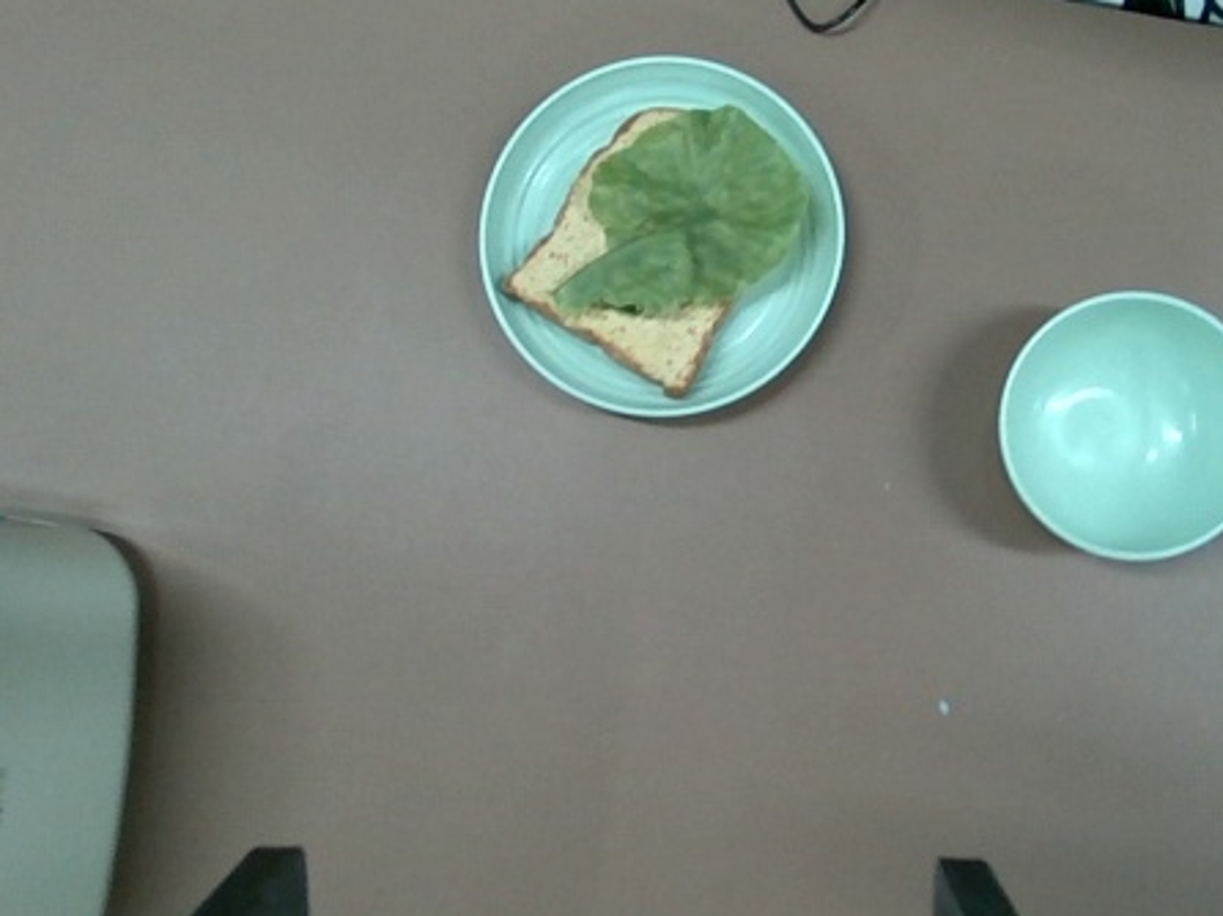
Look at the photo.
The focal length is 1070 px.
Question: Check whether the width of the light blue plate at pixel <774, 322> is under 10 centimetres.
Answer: No

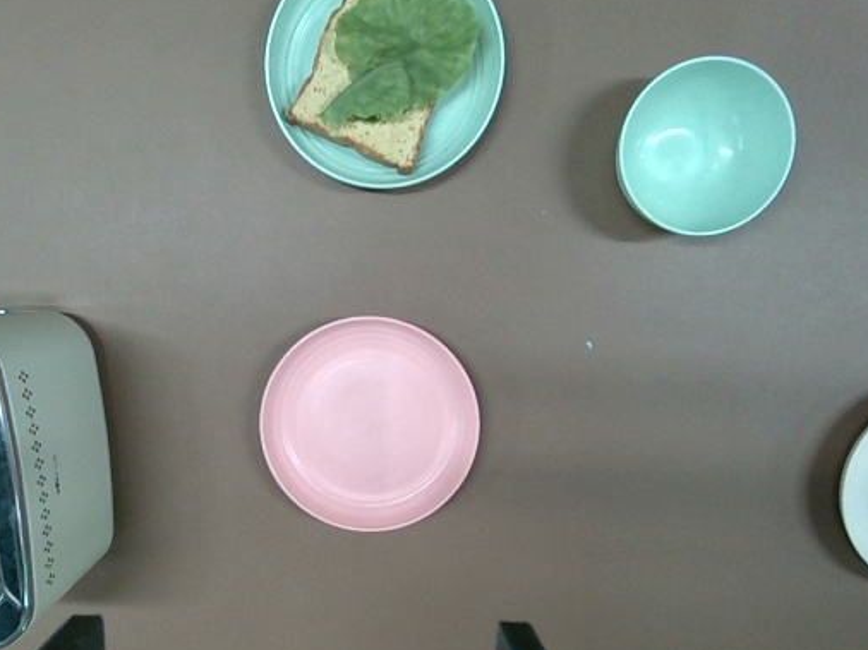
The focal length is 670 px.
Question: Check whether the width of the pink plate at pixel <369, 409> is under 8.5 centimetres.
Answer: No

